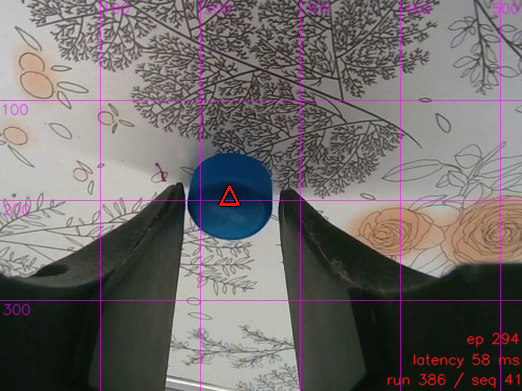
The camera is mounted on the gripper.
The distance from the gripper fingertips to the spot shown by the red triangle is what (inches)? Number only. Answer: 0.6
